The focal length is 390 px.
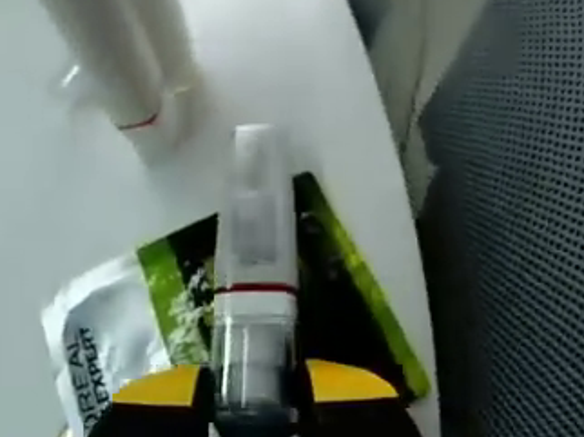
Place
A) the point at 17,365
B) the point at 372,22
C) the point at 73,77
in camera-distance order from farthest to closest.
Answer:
the point at 372,22 → the point at 73,77 → the point at 17,365

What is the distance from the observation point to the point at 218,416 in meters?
0.106

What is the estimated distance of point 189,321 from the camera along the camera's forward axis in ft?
0.526

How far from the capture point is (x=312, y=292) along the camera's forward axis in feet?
0.547

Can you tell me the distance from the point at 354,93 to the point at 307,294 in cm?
12.1

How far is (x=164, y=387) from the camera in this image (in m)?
0.090

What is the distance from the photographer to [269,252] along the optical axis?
14.0 centimetres

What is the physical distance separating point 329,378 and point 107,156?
17.9cm

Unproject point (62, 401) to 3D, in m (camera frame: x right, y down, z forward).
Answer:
(-0.107, 0.091, 0.146)

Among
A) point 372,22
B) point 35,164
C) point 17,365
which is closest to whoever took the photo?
point 17,365

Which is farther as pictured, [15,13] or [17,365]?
[15,13]

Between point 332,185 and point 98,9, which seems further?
point 332,185

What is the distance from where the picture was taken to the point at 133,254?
176mm

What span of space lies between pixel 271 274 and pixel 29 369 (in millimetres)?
140

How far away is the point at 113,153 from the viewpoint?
0.682ft

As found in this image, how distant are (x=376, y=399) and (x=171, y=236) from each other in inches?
5.02

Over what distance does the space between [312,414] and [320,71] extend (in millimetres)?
198

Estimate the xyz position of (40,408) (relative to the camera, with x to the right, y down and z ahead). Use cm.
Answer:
(-12.1, 9.8, 14.4)

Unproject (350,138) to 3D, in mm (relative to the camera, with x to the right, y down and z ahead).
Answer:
(32, -42, 203)

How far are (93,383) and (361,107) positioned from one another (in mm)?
202

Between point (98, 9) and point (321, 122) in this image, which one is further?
point (321, 122)

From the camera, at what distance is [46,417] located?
14.3 cm

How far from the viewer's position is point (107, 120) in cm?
22.0
